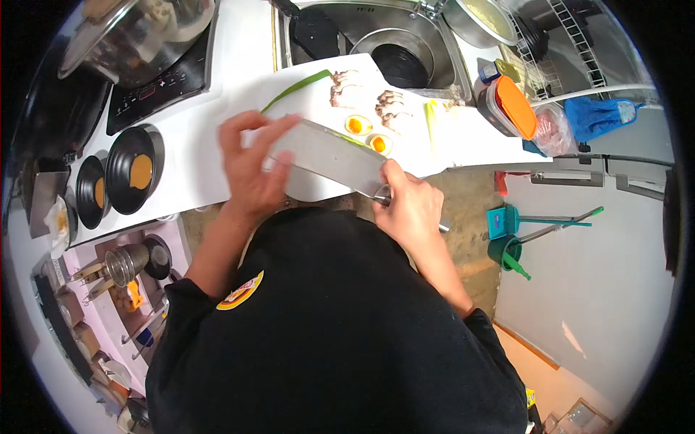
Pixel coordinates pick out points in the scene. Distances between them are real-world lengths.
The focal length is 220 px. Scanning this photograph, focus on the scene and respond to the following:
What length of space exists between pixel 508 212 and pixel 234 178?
184.5cm

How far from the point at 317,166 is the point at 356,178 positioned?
0.181ft

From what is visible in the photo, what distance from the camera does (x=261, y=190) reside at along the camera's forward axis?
20.3 centimetres

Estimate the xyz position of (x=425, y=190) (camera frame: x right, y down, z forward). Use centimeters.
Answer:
(9.8, -3.5, 25.3)

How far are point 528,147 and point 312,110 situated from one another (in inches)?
24.73

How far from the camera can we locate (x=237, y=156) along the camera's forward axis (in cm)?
18.2

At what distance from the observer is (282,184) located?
20.8cm

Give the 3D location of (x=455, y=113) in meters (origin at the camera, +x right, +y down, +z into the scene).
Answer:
(0.257, -0.244, 0.425)

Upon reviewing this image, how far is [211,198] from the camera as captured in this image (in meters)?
0.35

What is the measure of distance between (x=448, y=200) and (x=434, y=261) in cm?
137.0

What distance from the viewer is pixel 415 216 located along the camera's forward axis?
10.04 inches

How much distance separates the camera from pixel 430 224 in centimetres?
26.2

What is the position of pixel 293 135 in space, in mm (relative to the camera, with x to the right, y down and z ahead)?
(-69, -113, 278)

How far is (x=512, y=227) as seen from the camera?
4.546ft

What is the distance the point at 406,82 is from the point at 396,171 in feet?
1.31

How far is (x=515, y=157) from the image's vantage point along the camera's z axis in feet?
1.57

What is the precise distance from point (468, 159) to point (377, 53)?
36.8cm

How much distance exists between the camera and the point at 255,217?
0.24 metres
